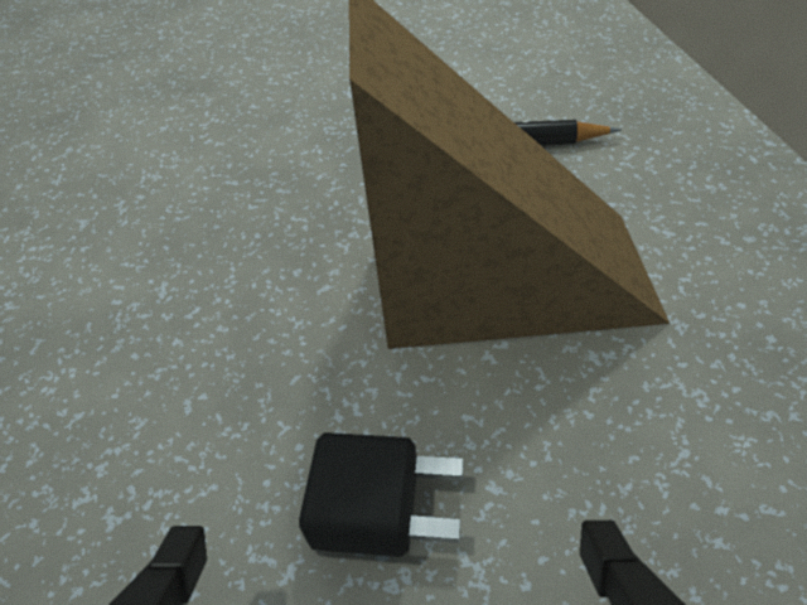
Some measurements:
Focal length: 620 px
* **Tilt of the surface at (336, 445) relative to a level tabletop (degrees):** 1 degree
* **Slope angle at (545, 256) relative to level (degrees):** 90 degrees
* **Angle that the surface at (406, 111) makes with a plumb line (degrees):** 44 degrees
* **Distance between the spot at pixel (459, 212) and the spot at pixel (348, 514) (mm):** 108 millimeters
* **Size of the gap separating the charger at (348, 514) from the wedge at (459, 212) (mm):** 53 millimeters
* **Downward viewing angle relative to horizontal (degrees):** 48 degrees
